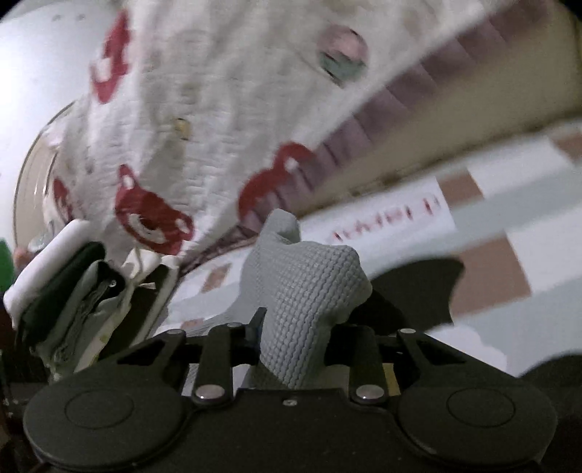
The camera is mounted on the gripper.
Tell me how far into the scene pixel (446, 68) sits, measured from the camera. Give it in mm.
226 mm.
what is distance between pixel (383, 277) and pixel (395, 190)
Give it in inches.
6.1 in.
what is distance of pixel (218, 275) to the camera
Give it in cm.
49.2 cm.
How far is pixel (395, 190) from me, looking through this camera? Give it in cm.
34.4 cm.
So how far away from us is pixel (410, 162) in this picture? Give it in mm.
341 mm.
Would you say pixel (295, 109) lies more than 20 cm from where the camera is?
Yes.
